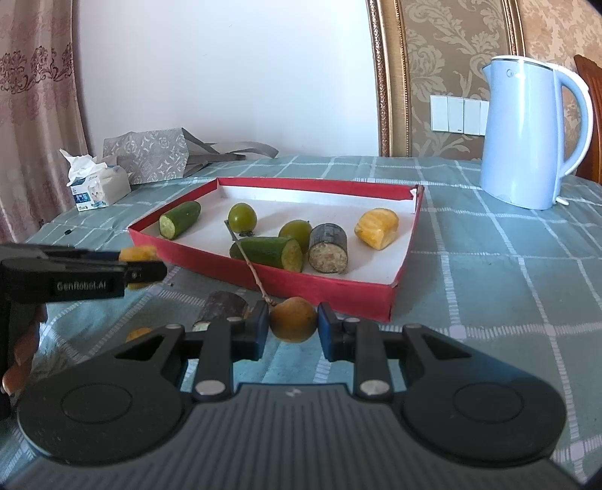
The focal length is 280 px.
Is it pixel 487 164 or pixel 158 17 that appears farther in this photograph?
pixel 158 17

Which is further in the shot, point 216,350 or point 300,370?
point 300,370

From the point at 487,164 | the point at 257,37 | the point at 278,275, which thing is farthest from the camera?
the point at 257,37

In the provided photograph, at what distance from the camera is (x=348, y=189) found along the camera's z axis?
352mm

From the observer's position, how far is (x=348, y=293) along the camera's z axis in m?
0.184

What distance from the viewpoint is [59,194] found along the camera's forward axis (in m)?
0.896

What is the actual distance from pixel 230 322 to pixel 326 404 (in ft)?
0.164

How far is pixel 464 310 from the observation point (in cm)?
18.4

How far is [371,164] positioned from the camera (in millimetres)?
545

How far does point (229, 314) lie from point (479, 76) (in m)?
0.723

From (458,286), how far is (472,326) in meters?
0.048

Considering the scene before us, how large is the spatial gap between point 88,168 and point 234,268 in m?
0.535

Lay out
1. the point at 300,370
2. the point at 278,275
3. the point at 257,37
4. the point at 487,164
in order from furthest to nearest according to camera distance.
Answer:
the point at 257,37, the point at 487,164, the point at 278,275, the point at 300,370

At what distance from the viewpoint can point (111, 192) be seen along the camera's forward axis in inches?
20.96

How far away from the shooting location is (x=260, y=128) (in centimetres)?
80.6

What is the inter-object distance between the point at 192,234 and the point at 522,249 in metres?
0.401

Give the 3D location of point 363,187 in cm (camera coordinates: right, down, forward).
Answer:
(9.0, -6.4, 34.3)

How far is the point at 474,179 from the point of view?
0.424 metres

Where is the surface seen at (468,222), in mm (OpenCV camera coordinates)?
(219, -20, 299)

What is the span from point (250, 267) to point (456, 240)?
21.9cm

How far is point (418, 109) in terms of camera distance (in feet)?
1.874

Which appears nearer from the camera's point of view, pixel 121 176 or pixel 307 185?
pixel 307 185

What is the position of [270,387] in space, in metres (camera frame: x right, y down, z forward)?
(-0.005, 0.034, 0.057)
